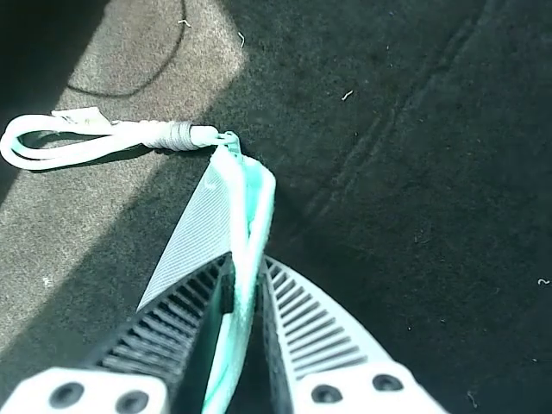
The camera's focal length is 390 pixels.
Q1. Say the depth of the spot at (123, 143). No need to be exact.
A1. 24 centimeters

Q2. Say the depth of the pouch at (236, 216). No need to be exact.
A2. 14 centimeters

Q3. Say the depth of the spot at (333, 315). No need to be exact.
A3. 10 centimeters

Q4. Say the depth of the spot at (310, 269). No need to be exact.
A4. 22 centimeters

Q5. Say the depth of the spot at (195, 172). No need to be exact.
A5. 23 centimeters

